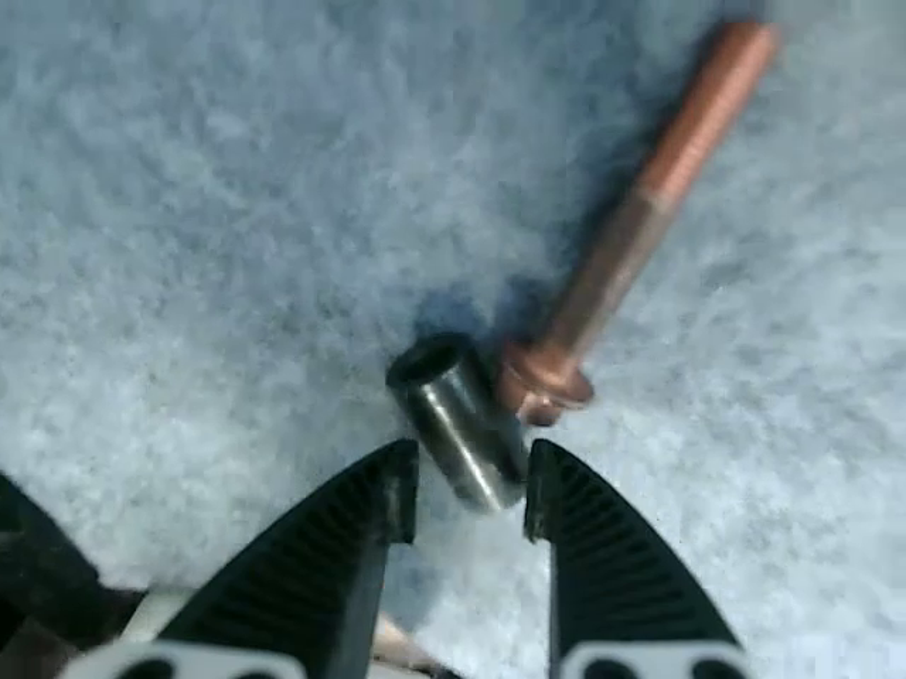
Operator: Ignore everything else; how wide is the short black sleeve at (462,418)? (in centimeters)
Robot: 1.7 cm.
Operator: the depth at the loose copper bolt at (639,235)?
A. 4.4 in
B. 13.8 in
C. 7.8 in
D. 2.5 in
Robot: A
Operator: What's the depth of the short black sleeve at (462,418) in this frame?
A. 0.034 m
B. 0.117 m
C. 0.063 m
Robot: B
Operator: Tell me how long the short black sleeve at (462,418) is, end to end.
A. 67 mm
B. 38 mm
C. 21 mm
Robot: B
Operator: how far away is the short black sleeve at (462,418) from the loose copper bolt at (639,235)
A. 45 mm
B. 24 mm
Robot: A
